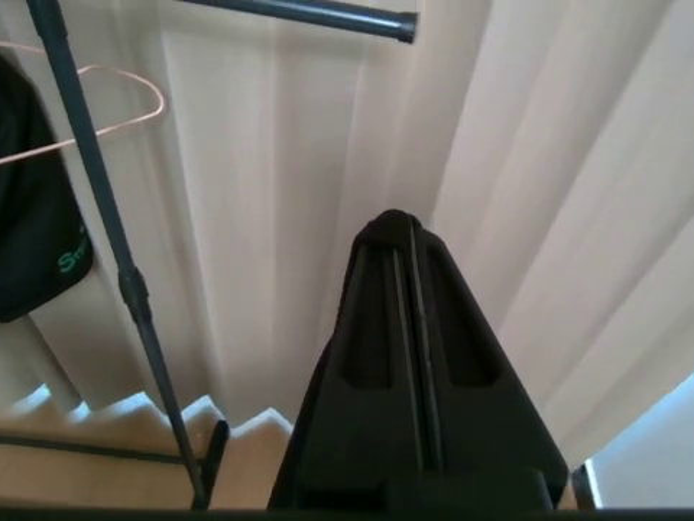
What distance separates the spot at [674, 311] from the spot at [667, 421] in meters? Number only. Answer: 0.323
Is the spot at [615, 222] or the spot at [594, 385] the nearer one? Answer: spot at [615, 222]
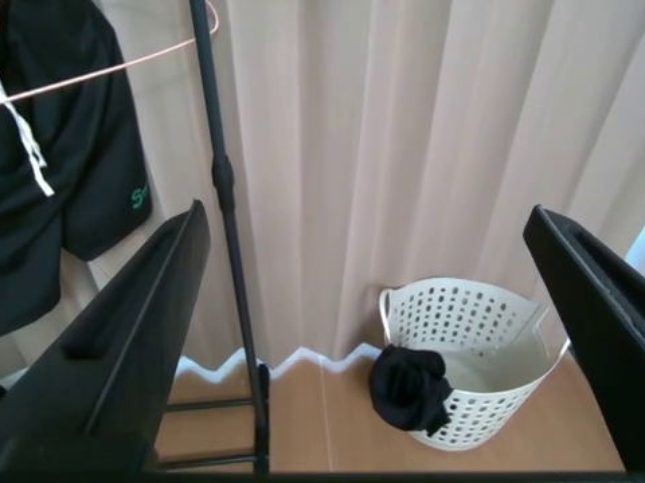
What distance separates the spot at [418, 334] from the spot at [509, 279] in meters? Number only. Answer: 0.320
Is the spot at [183, 86] or the spot at [509, 279] the nearer one? Answer: spot at [183, 86]
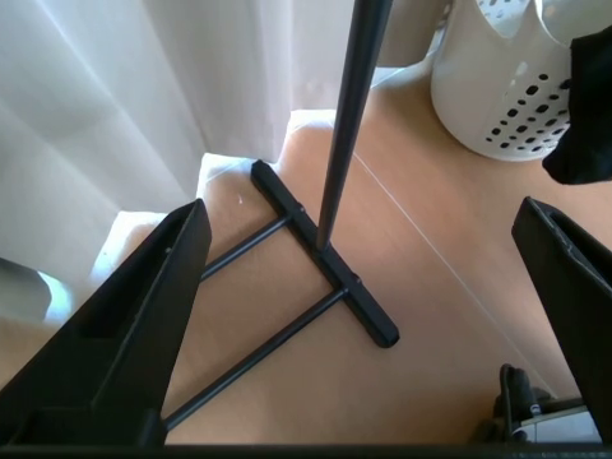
What distance separates the spot at [397, 407] from the spot at [383, 270] in meters? Number only. Answer: 0.228
Is the spot at [264, 239] or the spot at [162, 96] the nearer one? Answer: spot at [162, 96]
